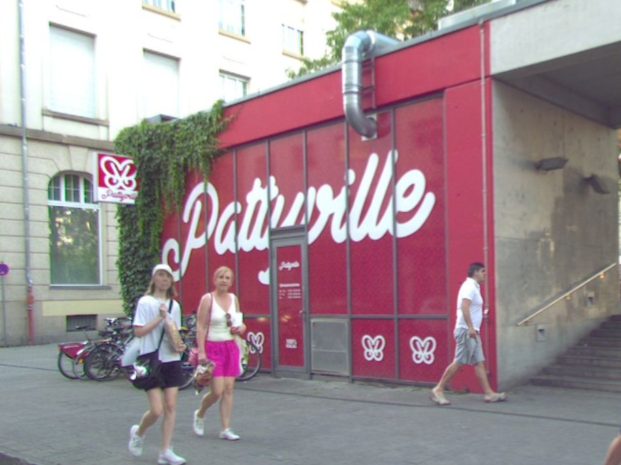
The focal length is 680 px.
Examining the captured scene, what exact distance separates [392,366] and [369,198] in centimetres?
259

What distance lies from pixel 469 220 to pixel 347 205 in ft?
8.34

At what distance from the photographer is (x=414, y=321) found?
32.6 feet

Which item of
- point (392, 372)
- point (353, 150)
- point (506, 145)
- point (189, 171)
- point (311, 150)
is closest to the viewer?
point (506, 145)

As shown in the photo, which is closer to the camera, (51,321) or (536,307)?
(536,307)

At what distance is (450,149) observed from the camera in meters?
9.47

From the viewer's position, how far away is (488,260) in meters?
8.85

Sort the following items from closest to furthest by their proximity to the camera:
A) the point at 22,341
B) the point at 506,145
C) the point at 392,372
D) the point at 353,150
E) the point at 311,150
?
the point at 506,145 < the point at 392,372 < the point at 353,150 < the point at 311,150 < the point at 22,341

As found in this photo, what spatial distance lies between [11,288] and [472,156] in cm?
2022

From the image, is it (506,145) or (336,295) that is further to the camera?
(336,295)

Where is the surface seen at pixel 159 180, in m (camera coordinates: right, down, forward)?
(-3.13, -1.04, 15.49)

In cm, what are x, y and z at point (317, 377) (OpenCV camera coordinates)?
(13, 238, 1149)

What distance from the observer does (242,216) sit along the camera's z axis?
524 inches

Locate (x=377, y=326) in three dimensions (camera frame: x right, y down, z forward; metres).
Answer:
(1.05, 1.42, 10.52)

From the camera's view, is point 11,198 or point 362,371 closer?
point 362,371

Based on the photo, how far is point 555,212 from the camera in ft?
32.6

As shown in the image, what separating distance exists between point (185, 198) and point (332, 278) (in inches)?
189

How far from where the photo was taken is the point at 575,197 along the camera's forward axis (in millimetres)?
10371

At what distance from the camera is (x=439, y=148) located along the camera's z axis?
9719 mm

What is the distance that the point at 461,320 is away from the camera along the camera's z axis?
26.0 feet

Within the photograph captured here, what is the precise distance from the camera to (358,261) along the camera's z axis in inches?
428

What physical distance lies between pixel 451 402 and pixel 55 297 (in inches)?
815

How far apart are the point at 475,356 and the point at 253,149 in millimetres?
6507
